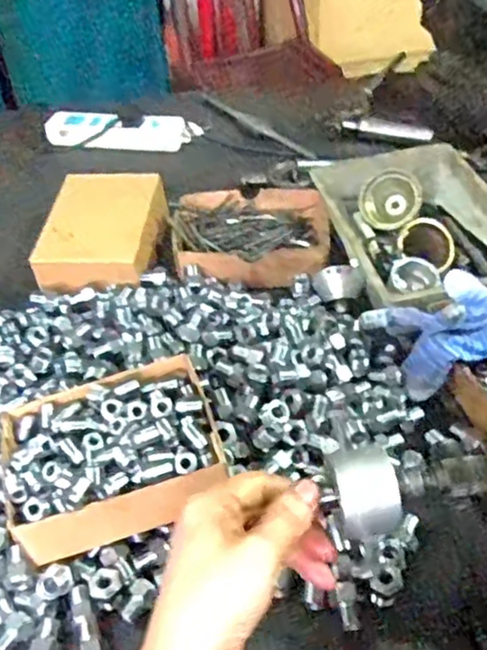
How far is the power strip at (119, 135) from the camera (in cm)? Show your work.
Endpoints: (43, 127), (202, 135)
Actual size ≈ 23.5 cm
Apparent size = sqrt((202 - 43)^2 + (135 - 127)^2) = 159 px
Focal length ≈ 680 px
Depth = focal length * actual size / apparent size = 680 * 23.5 / 159 = 100.5 cm
